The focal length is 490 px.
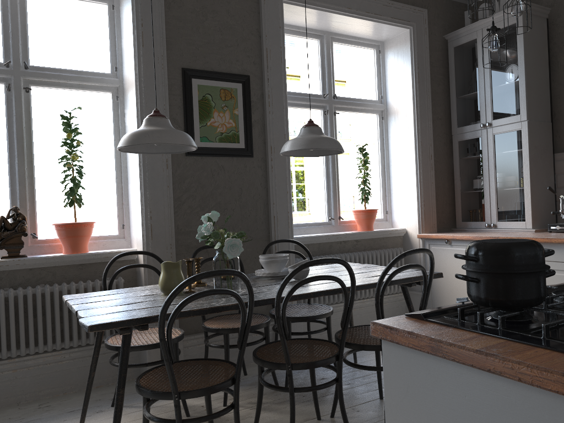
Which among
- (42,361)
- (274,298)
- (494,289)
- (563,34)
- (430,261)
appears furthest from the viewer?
(563,34)

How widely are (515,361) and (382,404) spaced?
212 cm

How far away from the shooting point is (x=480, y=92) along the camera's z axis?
4432 mm

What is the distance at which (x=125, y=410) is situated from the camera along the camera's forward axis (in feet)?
9.37

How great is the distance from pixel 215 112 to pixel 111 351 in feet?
5.93

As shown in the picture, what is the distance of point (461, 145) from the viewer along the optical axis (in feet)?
15.3

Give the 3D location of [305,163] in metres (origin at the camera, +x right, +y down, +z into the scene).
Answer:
(0.05, -0.85, 8.59)

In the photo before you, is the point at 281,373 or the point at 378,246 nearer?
the point at 281,373

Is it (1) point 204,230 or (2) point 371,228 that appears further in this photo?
(2) point 371,228

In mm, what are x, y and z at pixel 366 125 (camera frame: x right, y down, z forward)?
(1211, -1645, 9310)

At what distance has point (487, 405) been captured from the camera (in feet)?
2.92

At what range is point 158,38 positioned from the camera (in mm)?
3307

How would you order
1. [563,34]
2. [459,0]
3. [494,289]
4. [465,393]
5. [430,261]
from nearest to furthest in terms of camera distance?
[465,393] → [494,289] → [430,261] → [563,34] → [459,0]

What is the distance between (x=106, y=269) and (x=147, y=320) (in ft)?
3.75

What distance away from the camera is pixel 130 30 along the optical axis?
3.30 m

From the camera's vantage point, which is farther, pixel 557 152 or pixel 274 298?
pixel 557 152

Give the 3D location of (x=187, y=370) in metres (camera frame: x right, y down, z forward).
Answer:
(-0.51, 0.70, 2.15)

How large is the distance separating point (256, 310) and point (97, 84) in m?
2.00

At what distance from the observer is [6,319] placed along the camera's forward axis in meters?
3.03

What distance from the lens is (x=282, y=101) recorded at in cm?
379

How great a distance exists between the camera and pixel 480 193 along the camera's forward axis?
449 centimetres

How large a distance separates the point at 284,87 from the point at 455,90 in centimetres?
184

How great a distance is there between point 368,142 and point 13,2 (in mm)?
6888
